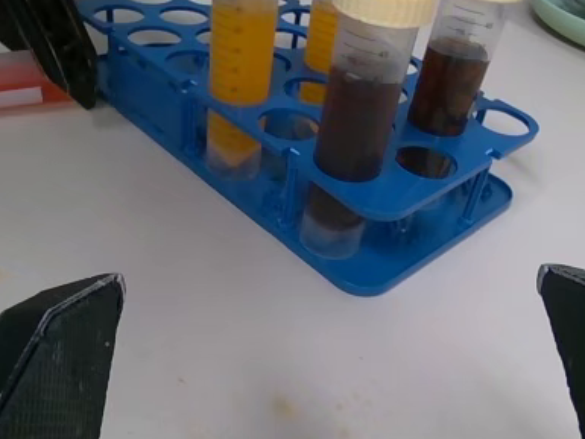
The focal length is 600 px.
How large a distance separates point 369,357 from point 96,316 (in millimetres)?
164

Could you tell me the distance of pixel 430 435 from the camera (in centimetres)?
20.9

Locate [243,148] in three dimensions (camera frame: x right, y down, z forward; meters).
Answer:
(-0.023, -0.034, 0.288)

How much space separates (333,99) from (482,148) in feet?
0.28

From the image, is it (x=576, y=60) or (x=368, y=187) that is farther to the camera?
(x=576, y=60)

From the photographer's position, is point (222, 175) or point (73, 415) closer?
point (73, 415)

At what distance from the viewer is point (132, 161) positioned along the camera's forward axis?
0.32m

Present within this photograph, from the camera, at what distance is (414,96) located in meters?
0.29

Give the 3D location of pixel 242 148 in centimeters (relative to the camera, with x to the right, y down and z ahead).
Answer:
(-2.4, -3.4, 28.8)

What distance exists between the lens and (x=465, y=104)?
10.88 inches

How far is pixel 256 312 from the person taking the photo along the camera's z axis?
0.25m

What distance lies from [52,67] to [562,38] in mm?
456

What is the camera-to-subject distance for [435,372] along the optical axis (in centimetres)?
23.2

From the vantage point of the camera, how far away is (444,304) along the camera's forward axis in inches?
10.38

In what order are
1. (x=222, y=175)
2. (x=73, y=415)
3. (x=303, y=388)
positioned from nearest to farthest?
(x=73, y=415) → (x=303, y=388) → (x=222, y=175)

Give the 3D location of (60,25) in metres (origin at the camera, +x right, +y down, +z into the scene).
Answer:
(-0.116, -0.097, 0.298)

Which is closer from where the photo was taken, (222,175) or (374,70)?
(374,70)

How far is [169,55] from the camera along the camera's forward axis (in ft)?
1.04

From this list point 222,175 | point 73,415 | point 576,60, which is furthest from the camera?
point 576,60

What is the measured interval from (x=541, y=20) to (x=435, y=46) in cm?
39.1

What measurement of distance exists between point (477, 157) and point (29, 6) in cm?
22.3

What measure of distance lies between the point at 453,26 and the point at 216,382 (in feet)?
0.58

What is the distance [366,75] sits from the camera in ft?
0.72
